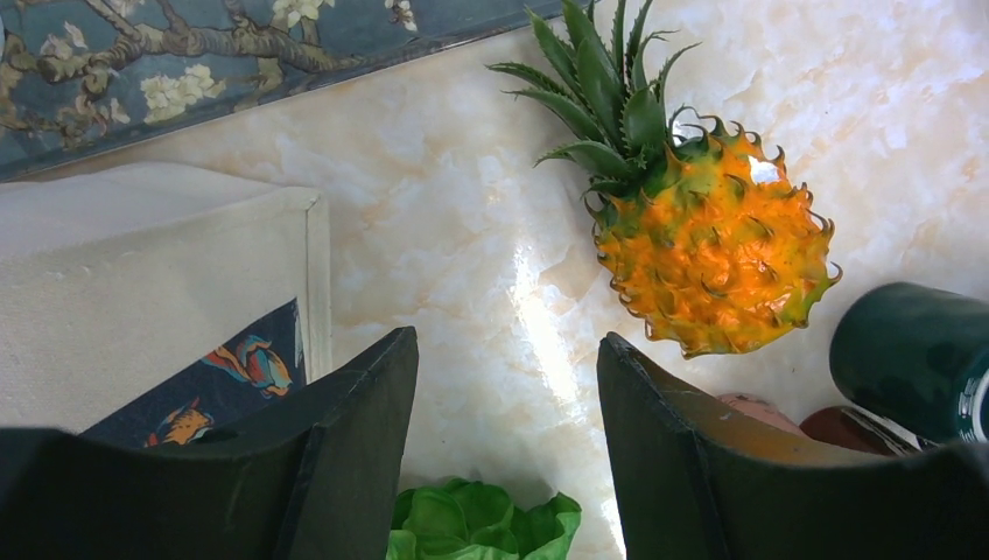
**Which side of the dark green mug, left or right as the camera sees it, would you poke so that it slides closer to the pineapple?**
Right.

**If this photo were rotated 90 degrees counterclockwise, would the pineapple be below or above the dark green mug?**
Below.

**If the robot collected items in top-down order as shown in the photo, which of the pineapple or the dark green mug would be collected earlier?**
The pineapple.

